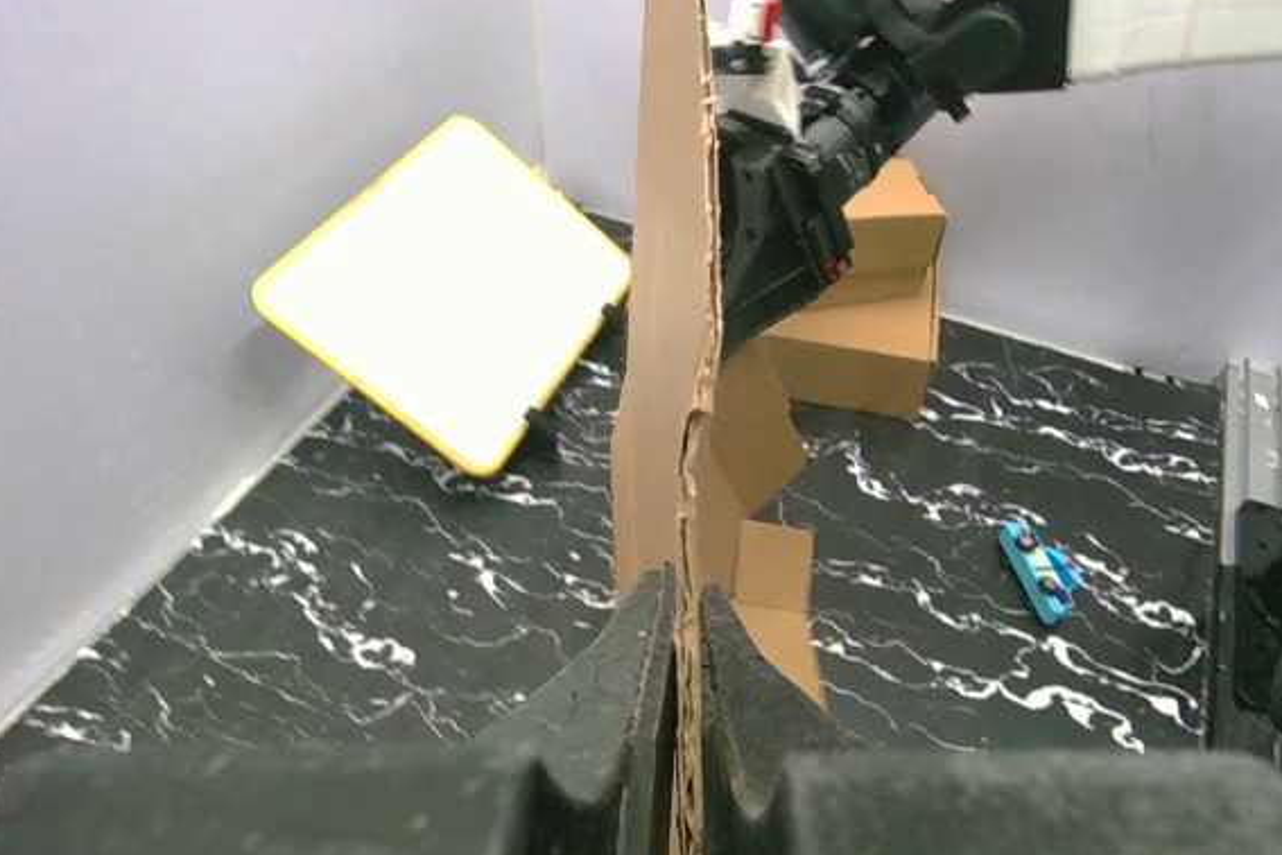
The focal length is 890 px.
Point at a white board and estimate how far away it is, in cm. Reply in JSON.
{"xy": [455, 290], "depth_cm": 71.1}
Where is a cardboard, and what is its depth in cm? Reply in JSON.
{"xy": [862, 358], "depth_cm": 73.4}
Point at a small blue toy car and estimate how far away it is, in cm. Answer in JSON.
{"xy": [1050, 575], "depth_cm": 63.7}
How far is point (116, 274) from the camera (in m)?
0.559
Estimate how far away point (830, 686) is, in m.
0.595
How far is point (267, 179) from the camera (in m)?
0.651
